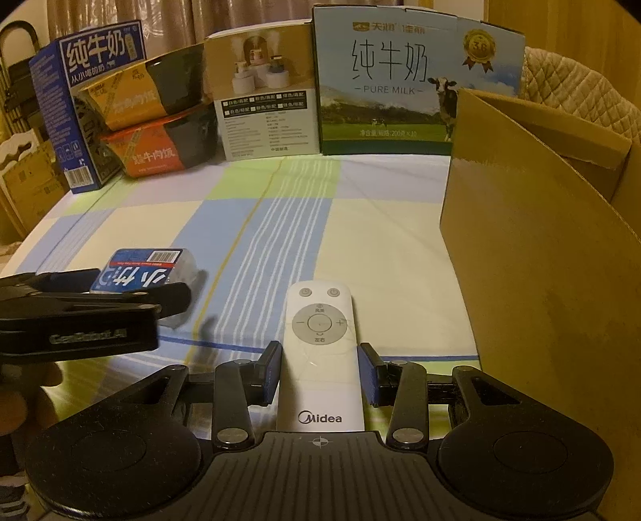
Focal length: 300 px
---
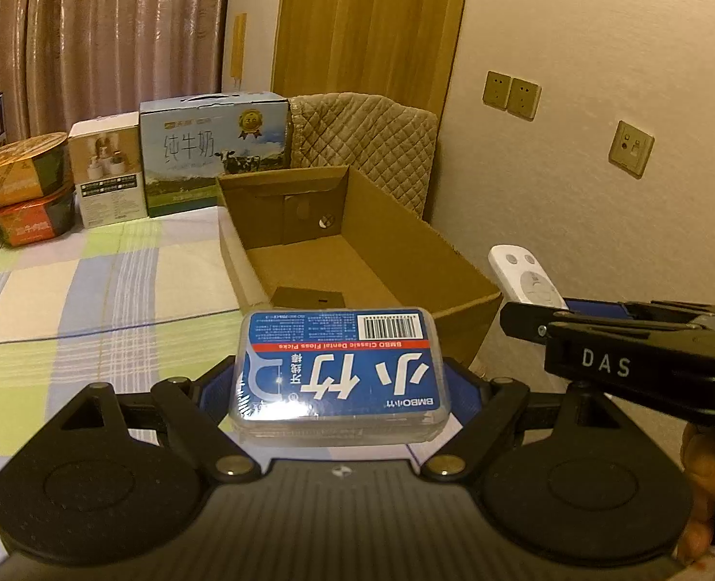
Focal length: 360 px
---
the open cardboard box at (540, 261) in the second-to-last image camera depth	9.7 centimetres.
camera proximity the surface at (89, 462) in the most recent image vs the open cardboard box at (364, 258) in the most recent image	The surface at (89, 462) in the most recent image.
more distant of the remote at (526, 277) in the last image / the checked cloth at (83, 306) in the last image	The checked cloth.
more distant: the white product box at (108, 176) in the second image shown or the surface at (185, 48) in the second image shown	The surface at (185, 48) in the second image shown.
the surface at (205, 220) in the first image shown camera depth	28.3 centimetres.
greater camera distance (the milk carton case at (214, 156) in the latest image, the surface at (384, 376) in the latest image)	The milk carton case at (214, 156) in the latest image.
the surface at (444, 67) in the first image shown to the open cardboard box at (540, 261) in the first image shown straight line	30.3 centimetres.
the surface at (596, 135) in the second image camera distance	56.0 centimetres.
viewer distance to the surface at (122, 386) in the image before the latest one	16.1 centimetres.
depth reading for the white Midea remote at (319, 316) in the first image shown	14.9 centimetres.
